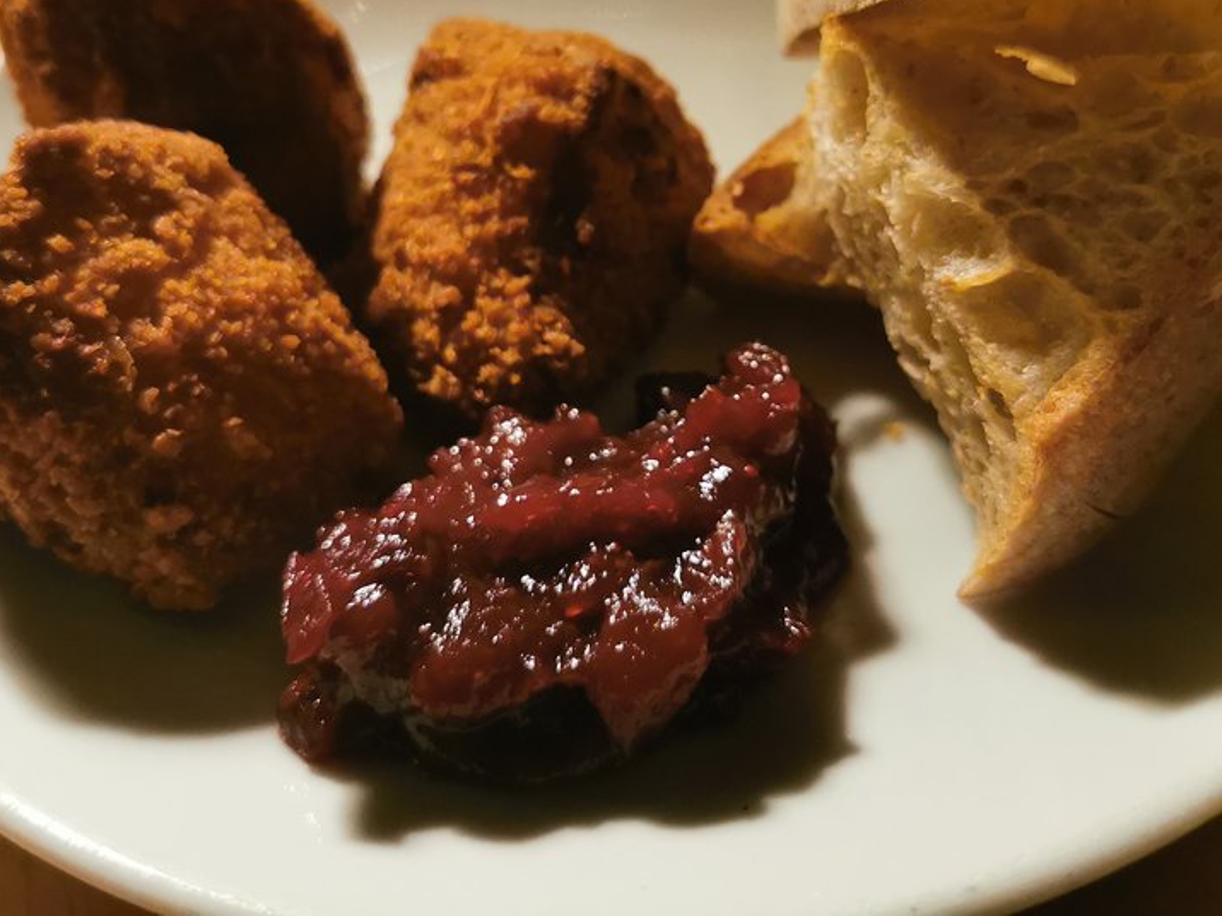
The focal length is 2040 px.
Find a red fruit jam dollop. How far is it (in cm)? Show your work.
Location: (568, 581)
Opposite edges: (281, 699), (829, 474)
Apparent size = sqrt((829 - 281)**2 + (699 - 474)**2) = 592 px
Physical size ~ 5.8 cm
Distance = focal length * physical size / apparent size = 2040 * 5.8 / 592 = 20.0 cm
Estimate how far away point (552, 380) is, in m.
0.227
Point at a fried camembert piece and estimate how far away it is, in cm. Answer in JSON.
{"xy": [139, 364], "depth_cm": 20.6}
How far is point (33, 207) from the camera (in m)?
0.204
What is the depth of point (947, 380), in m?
0.221
